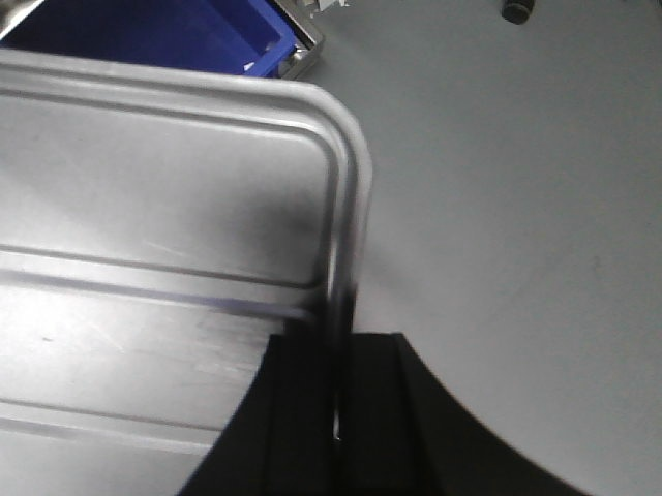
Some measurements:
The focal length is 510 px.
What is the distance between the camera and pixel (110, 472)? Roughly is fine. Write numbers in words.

six inches

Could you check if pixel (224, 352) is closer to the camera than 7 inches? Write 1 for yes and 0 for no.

1

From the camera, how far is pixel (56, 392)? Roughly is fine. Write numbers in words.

five inches

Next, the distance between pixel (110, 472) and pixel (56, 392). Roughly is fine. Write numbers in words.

one inch

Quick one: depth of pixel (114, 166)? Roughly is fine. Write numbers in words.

five inches

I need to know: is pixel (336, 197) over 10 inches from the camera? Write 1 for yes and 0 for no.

0

